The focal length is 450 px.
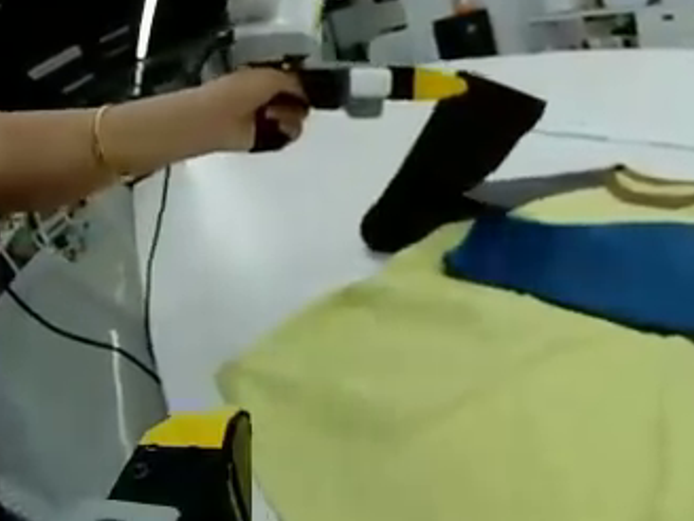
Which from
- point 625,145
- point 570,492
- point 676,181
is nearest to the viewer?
point 570,492

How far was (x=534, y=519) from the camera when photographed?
0.567 ft

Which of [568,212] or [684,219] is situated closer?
[684,219]

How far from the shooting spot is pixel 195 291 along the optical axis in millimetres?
559

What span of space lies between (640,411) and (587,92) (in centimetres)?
68.0

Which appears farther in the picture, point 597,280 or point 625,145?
point 625,145

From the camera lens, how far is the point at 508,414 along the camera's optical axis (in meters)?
0.231

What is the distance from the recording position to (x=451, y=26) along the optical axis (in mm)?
2622

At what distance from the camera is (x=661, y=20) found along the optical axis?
164.7cm

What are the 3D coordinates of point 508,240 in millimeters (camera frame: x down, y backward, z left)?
(-17, -368, -139)

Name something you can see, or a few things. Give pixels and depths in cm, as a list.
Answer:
- dark sleeve (451,168): 40.1 cm
- blue chest panel (642,263): 26.9 cm
- yellow shirt (515,456): 20.7 cm

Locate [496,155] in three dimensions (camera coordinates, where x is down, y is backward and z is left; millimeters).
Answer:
(-96, -385, -134)

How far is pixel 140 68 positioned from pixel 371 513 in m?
5.483

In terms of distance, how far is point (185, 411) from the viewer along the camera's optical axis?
359 millimetres

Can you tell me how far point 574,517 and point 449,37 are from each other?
3010 mm

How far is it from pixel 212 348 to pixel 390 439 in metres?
0.235

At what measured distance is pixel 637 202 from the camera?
337mm

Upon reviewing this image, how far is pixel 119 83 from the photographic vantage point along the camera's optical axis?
4.499 meters
